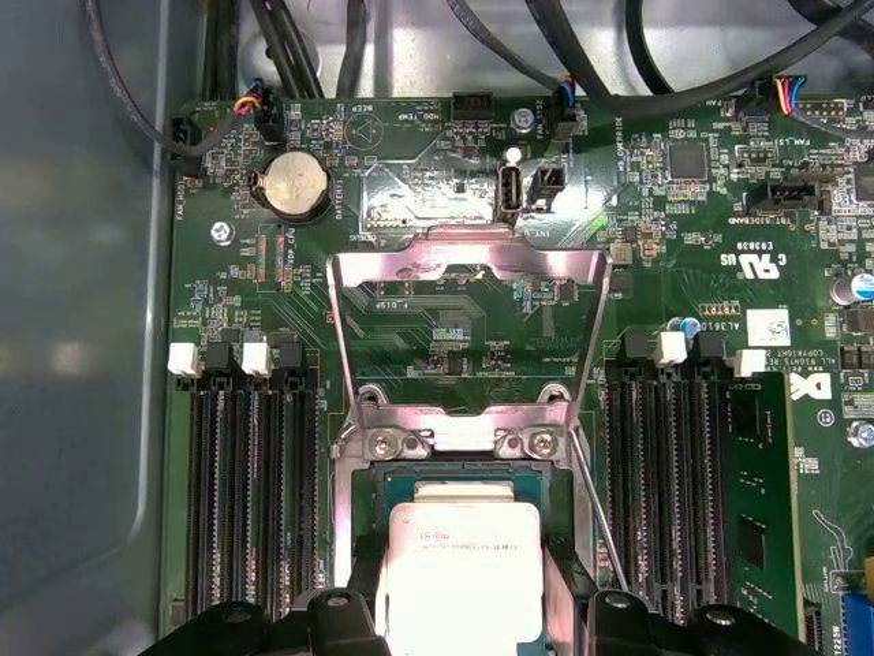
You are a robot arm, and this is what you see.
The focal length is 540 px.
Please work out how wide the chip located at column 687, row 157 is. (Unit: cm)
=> 1.2 cm
